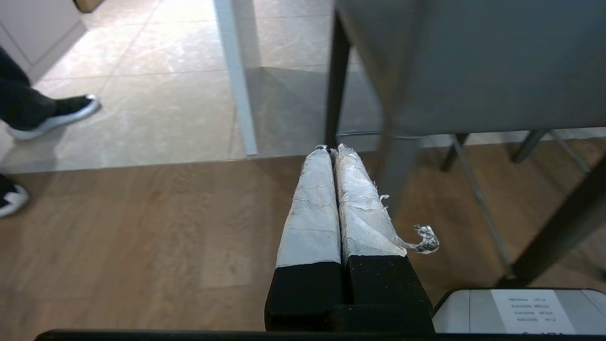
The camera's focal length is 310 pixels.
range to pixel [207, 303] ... 75.0 centimeters.
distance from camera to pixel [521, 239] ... 85.6 centimeters.
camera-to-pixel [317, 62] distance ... 150.6 centimeters.
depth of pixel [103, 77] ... 143.6 centimeters.
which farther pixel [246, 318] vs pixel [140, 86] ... Pixel [140, 86].
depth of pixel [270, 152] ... 110.0 centimeters.
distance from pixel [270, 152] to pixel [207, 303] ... 54.1 centimeters.
